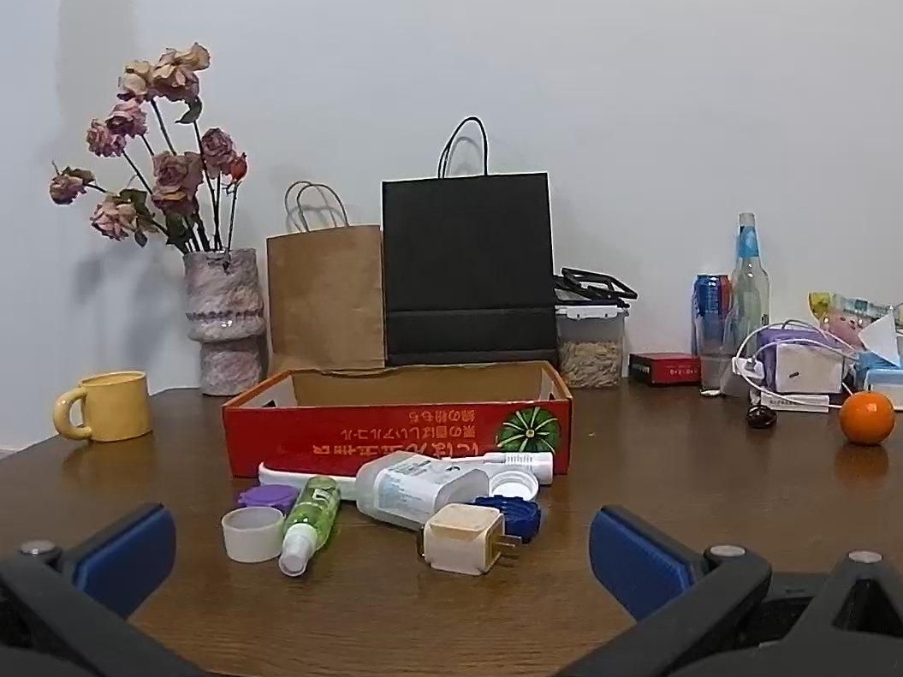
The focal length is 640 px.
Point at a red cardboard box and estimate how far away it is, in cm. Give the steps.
Position in the image: (305, 419)
Edge pixels: (223, 420), (571, 416)
Apparent size = √((571 - 223)² + (420 - 416)²) = 348 px
Actual size ≈ 32.6 cm
Depth = focal length × actual size / apparent size = 640 × 32.6 / 348 = 60.0 cm
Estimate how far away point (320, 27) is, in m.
1.02
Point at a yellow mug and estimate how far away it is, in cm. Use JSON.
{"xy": [115, 407], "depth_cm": 76.6}
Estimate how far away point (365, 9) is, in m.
1.00
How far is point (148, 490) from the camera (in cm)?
57.8
